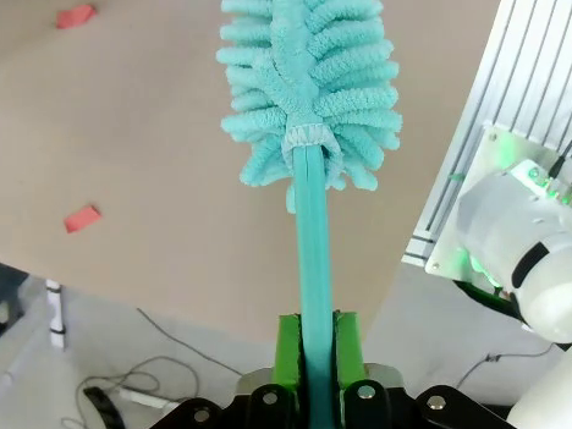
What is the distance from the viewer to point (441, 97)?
0.410 meters

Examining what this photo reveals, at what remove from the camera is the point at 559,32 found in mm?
493

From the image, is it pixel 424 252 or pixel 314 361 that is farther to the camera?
pixel 424 252

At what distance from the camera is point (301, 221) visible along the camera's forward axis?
13.5cm

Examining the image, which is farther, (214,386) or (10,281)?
(214,386)

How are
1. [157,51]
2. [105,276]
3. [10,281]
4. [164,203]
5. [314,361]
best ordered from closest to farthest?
[314,361], [157,51], [164,203], [105,276], [10,281]

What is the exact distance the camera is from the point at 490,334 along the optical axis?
5.348 feet

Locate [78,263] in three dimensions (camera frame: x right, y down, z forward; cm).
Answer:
(-25.7, 6.1, 50.8)

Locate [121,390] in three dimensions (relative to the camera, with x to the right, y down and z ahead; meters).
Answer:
(-0.752, 0.804, 1.825)

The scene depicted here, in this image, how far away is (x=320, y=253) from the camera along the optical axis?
13.3 centimetres

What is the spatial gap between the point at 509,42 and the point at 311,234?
52.7cm

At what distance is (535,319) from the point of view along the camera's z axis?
40.2 cm

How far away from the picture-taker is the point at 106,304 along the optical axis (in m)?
1.624

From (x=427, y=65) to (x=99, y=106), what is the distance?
0.333m

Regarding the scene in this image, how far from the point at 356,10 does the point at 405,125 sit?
29.9 centimetres

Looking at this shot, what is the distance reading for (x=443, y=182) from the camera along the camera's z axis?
0.587 metres

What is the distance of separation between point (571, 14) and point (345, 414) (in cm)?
63.2

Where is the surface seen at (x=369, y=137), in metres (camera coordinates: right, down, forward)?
(0.028, -0.026, 0.145)

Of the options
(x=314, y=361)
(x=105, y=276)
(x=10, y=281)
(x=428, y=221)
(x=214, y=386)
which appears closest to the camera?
(x=314, y=361)

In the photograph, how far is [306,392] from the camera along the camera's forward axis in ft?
0.405

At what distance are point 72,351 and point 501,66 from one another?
192.1 cm

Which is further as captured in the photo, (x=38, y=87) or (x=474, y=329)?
(x=474, y=329)

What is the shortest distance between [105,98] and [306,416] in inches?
15.69
